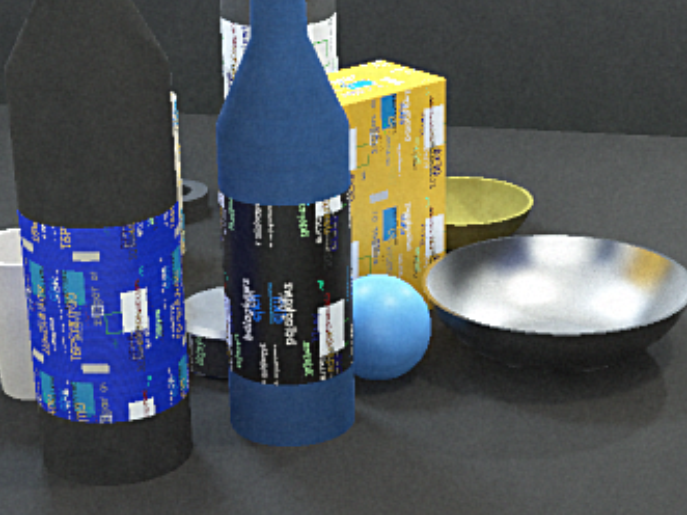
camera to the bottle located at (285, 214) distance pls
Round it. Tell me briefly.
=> The camera is separated from the bottle located at (285, 214) by 1.05 m.
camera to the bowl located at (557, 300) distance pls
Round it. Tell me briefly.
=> The camera is separated from the bowl located at (557, 300) by 1.27 m.
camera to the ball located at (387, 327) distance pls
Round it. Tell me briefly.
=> The camera is separated from the ball located at (387, 327) by 1.15 m.
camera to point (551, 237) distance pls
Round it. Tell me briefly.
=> The camera is separated from point (551, 237) by 1.29 m.
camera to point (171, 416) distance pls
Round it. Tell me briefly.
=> The camera is separated from point (171, 416) by 1.06 m.
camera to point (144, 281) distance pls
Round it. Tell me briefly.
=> The camera is separated from point (144, 281) by 1.02 m.
